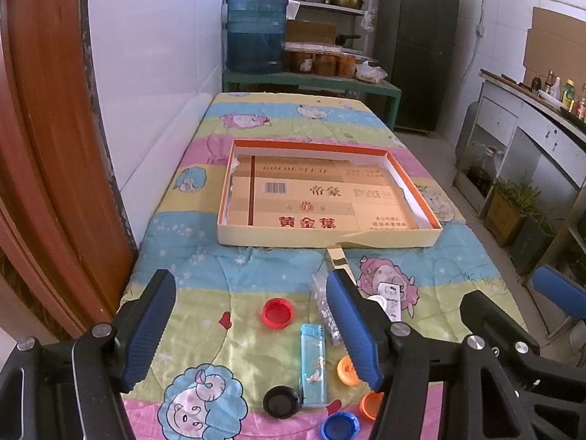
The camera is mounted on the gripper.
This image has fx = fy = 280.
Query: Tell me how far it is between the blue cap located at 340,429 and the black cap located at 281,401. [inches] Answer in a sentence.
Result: As the crow flies, the blue cap located at 340,429 to the black cap located at 281,401 is 2.3 inches.
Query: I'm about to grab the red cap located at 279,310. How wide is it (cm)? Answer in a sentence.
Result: From the image, the width of the red cap located at 279,310 is estimated at 3.2 centimeters.
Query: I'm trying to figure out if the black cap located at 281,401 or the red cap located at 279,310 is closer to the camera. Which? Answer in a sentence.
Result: Comparing the black cap located at 281,401 and the red cap located at 279,310, the smaller distance from the camera belongs to the black cap.
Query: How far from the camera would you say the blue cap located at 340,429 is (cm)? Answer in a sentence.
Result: The distance from the camera to the blue cap located at 340,429 is 16.2 centimeters.
